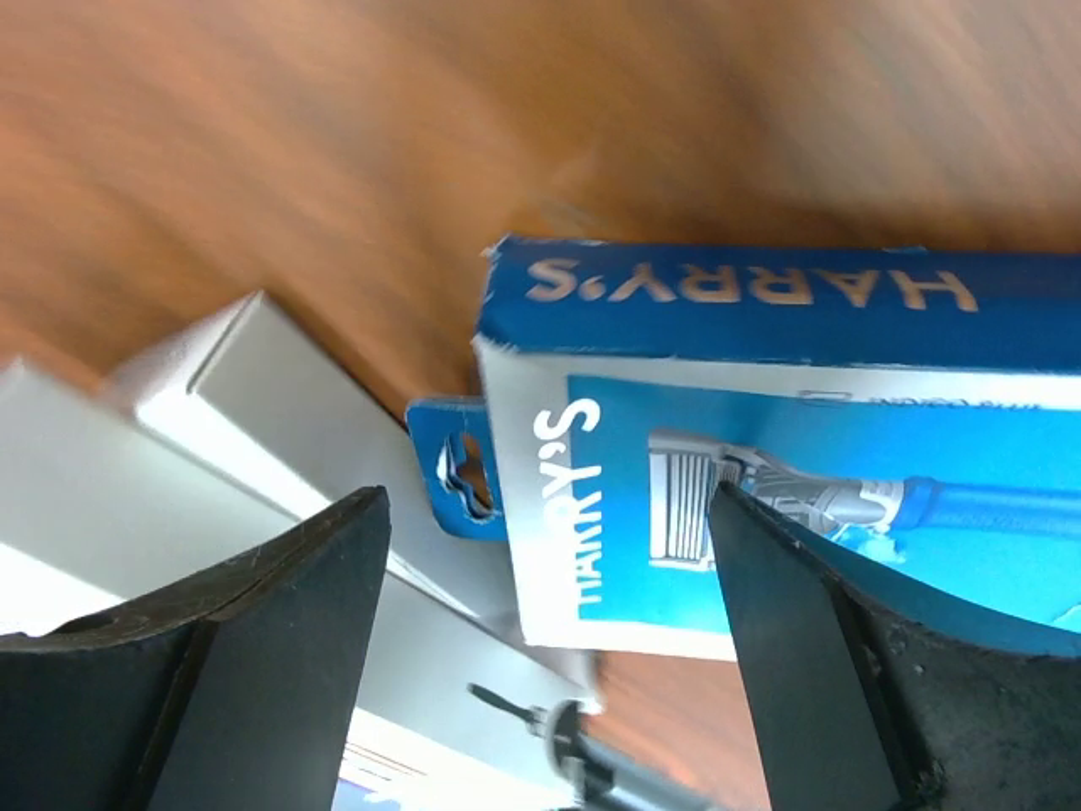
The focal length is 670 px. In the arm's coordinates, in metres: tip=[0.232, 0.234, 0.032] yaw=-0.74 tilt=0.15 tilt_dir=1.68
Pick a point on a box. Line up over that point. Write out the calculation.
Box: at (887, 396)
Spot straight below the gripper: (547, 495)
Error right in the picture: about 0.058 m
Error up in the picture: about 0.043 m
Picture right, in the arm's axes = (cos(yaw), sin(yaw)) = (cos(-0.74), sin(-0.74)) = (0.738, -0.674)
Picture up, in the arm's axes = (-sin(yaw), cos(yaw)) = (0.674, 0.738)
Move = error right * picture right + error up * picture up = 0.058 * (0.738, -0.674) + 0.043 * (0.674, 0.738) = (0.072, -0.007) m
Goal = tip + move = (0.232, 0.234) + (0.072, -0.007) = (0.304, 0.227) m
Distance to move = sqrt(0.072^2 + (-0.007)^2) = 0.072 m
Lined up to begin with (within 0.02 m)? 0.072 >= 0.02, so no
